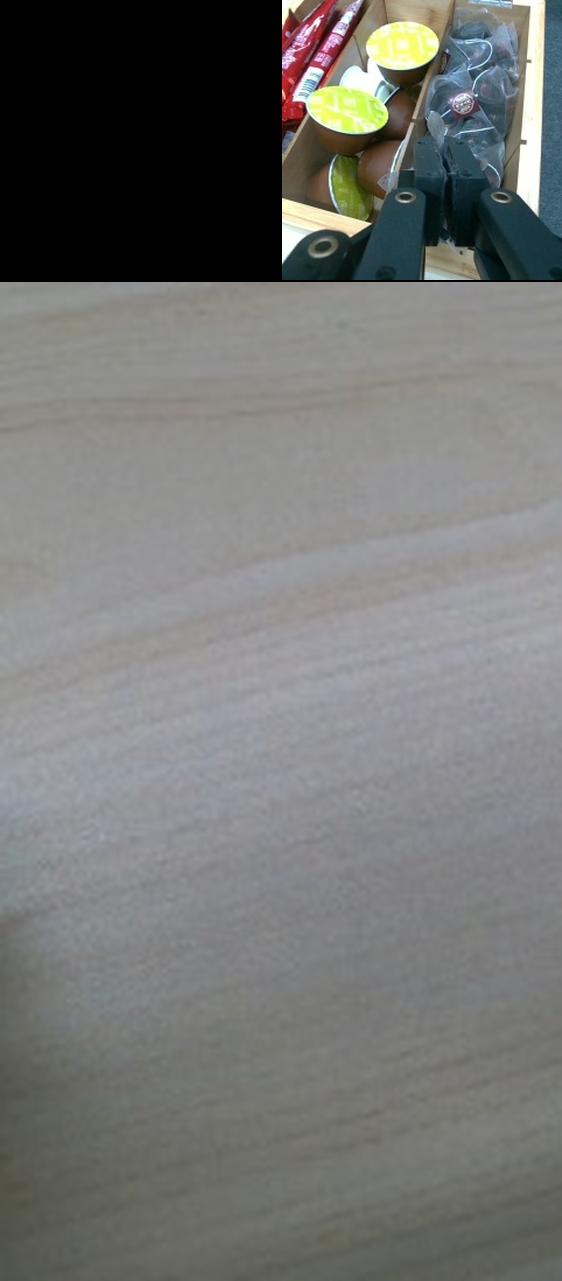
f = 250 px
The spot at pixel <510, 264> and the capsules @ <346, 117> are 12.9 cm apart.
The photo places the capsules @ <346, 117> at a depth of 15.8 cm.
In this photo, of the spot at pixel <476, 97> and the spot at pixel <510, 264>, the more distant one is the spot at pixel <476, 97>.
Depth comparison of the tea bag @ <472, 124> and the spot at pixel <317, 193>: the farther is the tea bag @ <472, 124>.
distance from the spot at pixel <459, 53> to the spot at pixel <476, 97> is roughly 4.6 cm
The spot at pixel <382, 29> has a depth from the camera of 19.4 cm.
